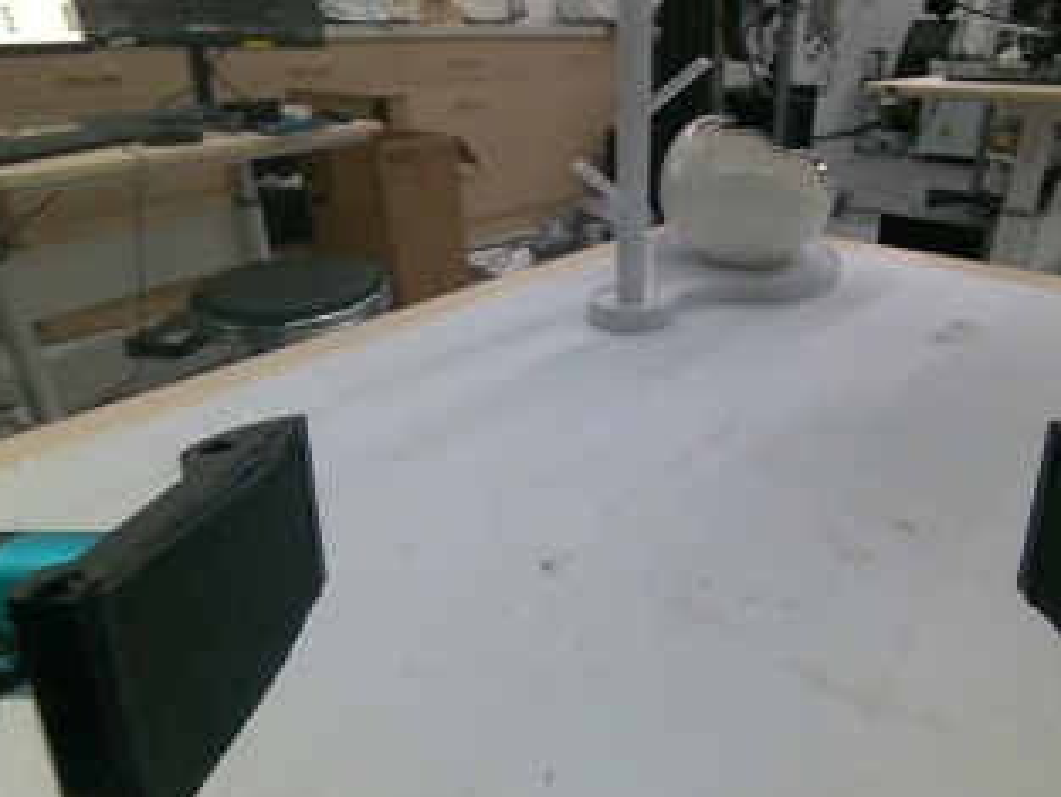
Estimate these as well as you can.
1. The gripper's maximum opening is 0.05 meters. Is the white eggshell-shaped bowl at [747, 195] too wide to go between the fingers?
Yes
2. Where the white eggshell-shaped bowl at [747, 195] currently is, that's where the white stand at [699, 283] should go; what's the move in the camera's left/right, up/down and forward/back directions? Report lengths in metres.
0.03 meters to the right, 0.06 meters up, 0.01 meters back
